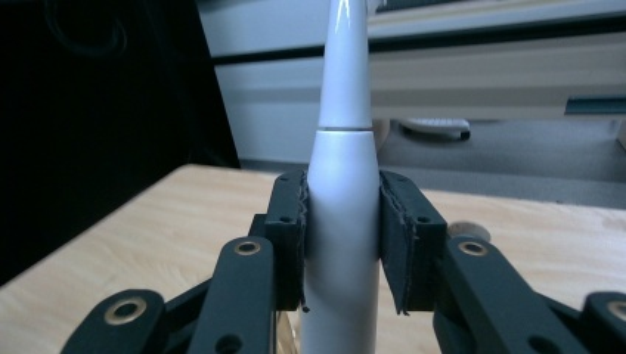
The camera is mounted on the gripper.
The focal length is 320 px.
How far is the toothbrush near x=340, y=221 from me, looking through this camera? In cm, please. Roughly 9.2 cm.
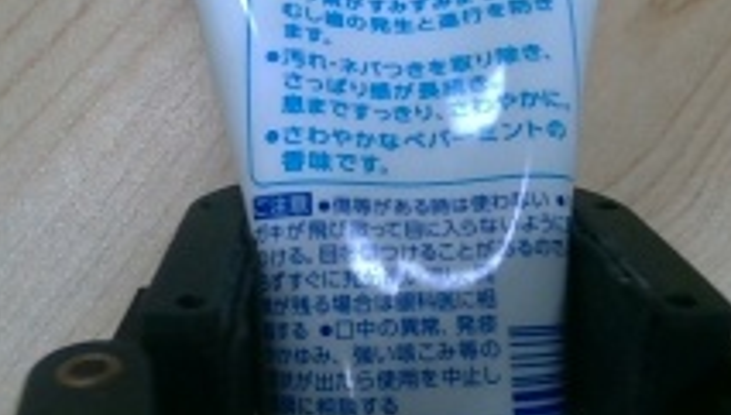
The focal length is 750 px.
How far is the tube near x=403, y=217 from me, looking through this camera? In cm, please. Roughly 7.5 cm.
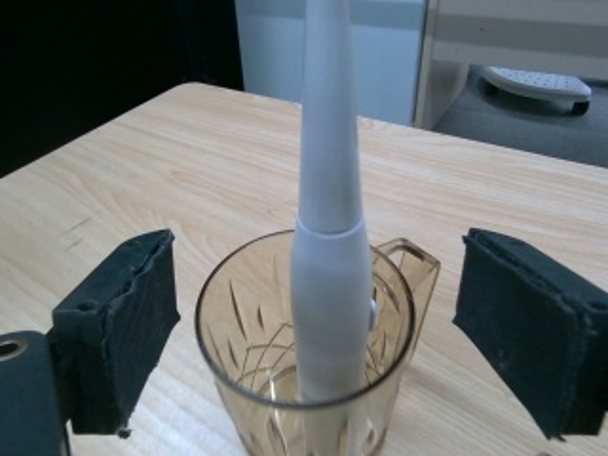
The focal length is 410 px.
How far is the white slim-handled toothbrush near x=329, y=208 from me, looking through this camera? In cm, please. Roughly 10.0 cm.
